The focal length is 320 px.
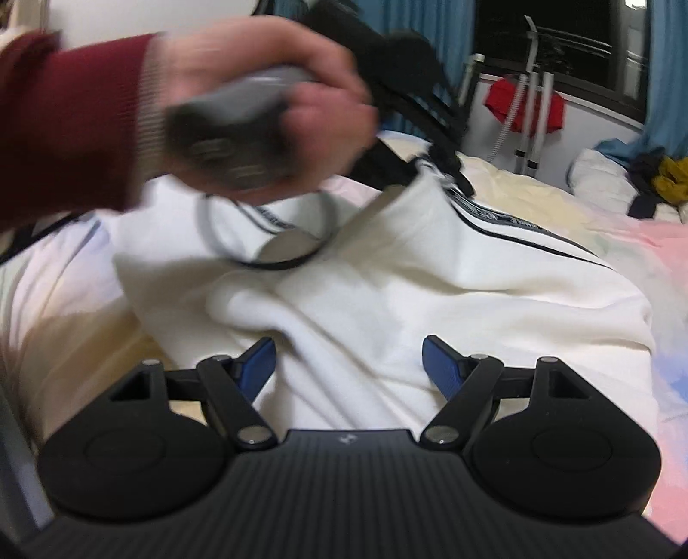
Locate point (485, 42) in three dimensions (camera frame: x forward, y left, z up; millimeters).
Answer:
(1333, -753, 1277)

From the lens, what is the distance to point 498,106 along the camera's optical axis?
120.5cm

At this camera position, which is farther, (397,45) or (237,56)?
(397,45)

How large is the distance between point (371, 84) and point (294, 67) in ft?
0.198

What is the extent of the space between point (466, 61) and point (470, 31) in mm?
196

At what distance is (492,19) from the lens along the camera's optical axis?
122.7 cm

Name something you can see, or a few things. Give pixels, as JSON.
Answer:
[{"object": "white garment", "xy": [387, 275]}, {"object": "dark red knit sleeve", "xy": [73, 121]}]

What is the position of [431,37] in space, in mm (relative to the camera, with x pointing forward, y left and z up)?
(1388, -450, 1301)

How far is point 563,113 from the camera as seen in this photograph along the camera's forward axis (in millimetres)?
1125

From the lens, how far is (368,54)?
15.8cm

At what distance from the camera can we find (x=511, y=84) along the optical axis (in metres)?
1.114

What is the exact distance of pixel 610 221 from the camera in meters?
0.405

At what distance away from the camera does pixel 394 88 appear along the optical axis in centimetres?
18.4

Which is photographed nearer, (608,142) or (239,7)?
(608,142)

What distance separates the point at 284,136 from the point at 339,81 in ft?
0.178

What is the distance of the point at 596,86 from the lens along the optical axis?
39.42 inches

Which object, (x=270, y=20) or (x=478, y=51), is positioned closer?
(x=270, y=20)

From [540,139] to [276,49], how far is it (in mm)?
1330
